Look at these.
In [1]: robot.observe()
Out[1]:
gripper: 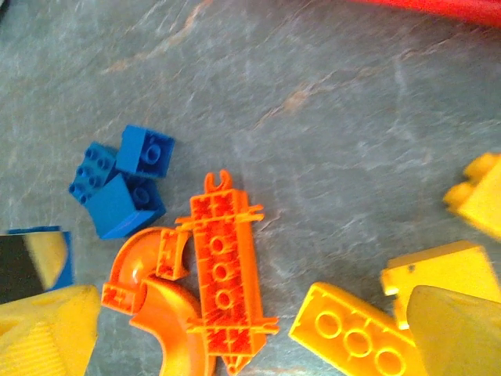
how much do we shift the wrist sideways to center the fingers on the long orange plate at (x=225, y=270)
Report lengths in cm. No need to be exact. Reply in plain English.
Around 2 centimeters to the left.
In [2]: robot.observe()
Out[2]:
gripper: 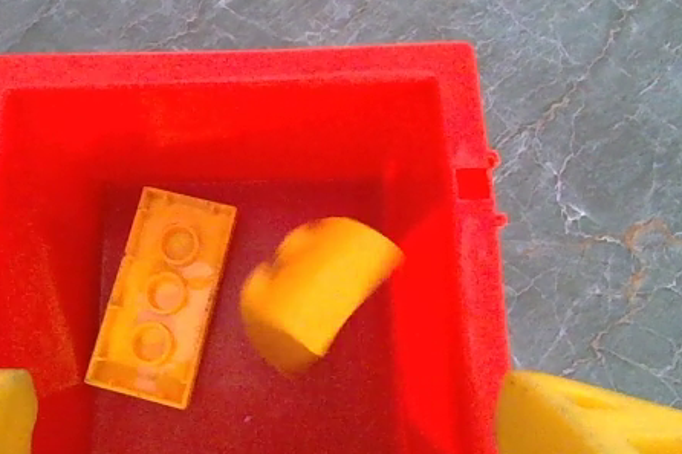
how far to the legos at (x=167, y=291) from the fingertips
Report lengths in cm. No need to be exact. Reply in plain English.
The gap is 10 centimeters.
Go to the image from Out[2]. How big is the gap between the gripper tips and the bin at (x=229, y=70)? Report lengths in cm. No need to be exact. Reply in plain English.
Around 8 centimeters, I'd say.
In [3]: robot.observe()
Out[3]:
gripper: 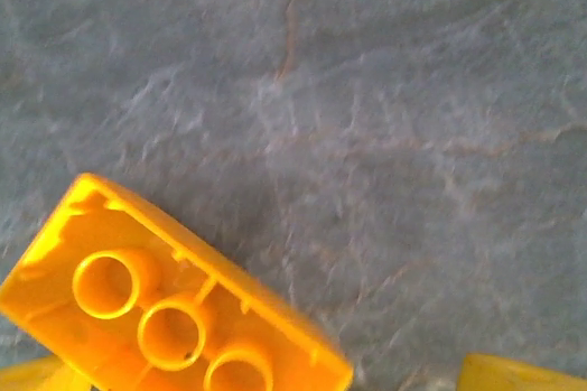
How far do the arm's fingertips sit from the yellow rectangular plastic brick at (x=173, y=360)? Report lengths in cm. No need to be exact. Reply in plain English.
About 2 centimeters.
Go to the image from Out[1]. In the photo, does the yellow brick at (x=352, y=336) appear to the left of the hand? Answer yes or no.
no
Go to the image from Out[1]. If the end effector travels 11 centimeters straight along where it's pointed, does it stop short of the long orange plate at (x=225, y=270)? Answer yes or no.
no
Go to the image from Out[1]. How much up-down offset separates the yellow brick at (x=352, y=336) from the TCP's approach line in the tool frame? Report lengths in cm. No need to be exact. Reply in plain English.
Looks like 6 centimeters down.
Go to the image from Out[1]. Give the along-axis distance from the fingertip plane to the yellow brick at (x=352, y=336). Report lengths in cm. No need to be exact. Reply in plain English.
4 centimeters.
